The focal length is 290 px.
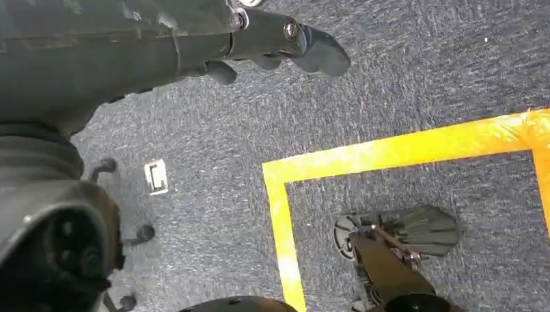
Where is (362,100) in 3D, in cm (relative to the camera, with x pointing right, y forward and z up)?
(16.8, 56.1, 10.7)

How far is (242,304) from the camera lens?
166 millimetres

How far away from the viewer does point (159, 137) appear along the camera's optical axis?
927mm

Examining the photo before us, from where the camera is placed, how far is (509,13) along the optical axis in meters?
0.435

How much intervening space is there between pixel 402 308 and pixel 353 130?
15.41 inches

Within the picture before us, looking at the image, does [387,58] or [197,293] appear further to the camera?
[197,293]

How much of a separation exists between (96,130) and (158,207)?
0.447m

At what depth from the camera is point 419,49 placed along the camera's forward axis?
50.1cm

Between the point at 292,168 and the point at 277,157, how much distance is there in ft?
0.161

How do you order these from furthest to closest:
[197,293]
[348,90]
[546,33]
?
1. [197,293]
2. [348,90]
3. [546,33]

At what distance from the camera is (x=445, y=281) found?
0.492 m

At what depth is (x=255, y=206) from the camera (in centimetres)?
73.1

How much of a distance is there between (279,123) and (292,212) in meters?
0.206

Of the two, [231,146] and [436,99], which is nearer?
[436,99]

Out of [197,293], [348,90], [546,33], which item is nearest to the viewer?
[546,33]

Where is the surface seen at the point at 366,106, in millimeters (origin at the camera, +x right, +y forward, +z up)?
(175, 557, 95)

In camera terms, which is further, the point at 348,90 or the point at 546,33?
the point at 348,90

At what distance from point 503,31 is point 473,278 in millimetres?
395

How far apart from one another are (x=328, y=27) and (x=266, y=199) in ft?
1.331

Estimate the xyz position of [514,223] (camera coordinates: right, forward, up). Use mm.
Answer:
(370, 439, -104)

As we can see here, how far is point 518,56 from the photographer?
1.409 ft

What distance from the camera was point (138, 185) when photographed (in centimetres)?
100.5

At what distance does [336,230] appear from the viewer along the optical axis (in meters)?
0.598
